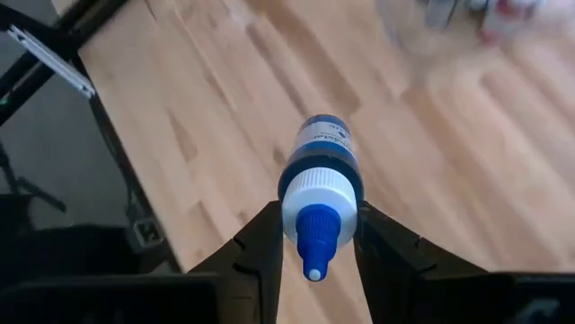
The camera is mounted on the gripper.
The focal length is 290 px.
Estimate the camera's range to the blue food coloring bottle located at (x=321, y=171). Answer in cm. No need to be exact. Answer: 11 cm from the camera.
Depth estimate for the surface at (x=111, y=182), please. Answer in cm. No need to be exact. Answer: About 55 cm from the camera.
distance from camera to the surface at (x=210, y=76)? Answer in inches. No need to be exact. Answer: I'd say 20 in.
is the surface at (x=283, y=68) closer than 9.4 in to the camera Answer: nope
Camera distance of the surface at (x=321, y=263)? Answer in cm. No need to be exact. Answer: 8 cm, roughly.
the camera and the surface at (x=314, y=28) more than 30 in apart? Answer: nope
